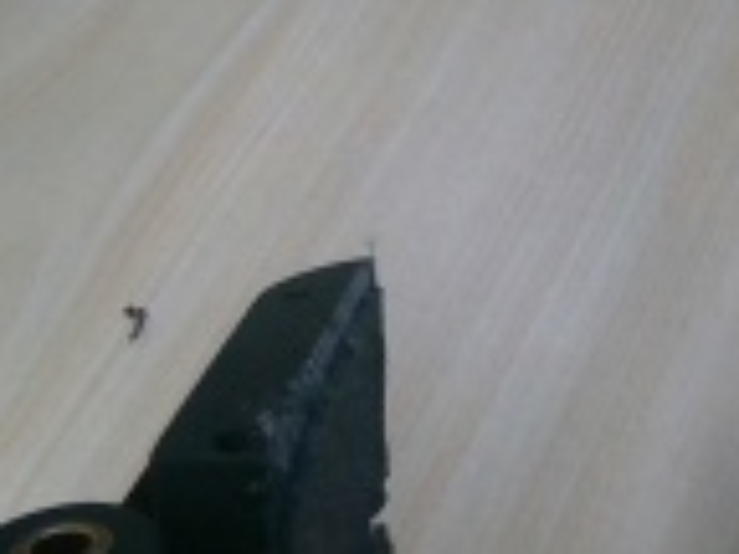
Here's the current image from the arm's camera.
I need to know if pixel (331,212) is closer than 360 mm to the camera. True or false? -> True.
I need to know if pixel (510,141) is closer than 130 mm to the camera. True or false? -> False.
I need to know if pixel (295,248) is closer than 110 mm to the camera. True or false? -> False.
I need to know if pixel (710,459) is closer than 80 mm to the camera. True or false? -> False.
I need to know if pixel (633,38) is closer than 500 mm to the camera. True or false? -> True.
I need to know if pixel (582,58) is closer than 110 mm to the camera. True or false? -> False.
